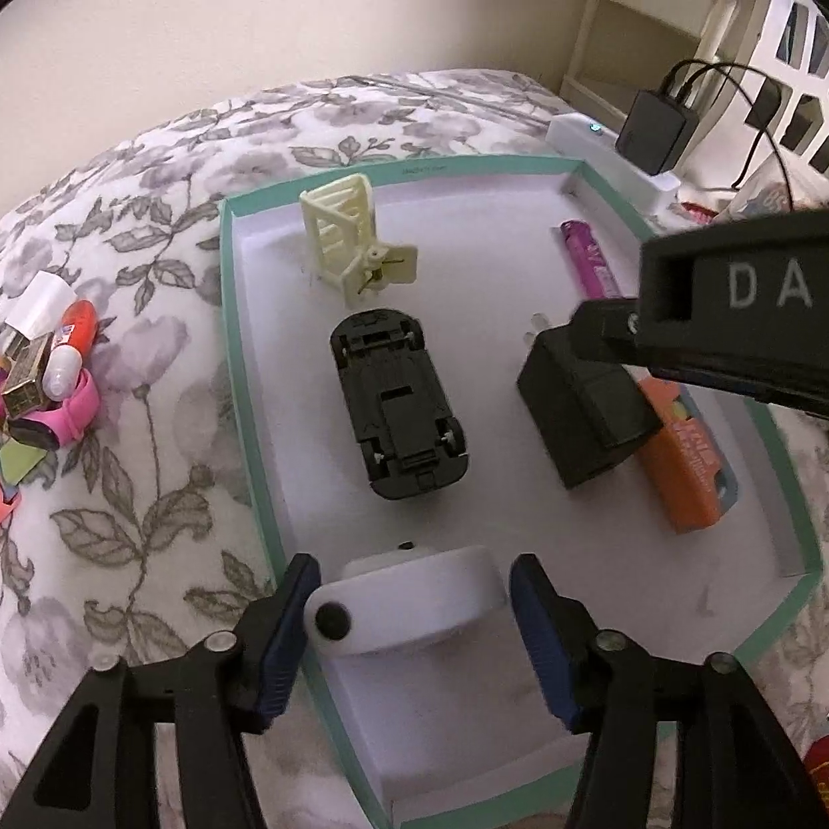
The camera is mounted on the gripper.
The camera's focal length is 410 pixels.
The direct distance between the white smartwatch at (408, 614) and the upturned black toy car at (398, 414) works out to 2.6 inches.
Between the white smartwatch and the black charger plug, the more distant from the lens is the black charger plug.
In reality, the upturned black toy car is 1.3 inches wide.
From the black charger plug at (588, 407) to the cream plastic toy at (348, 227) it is 4.3 inches.
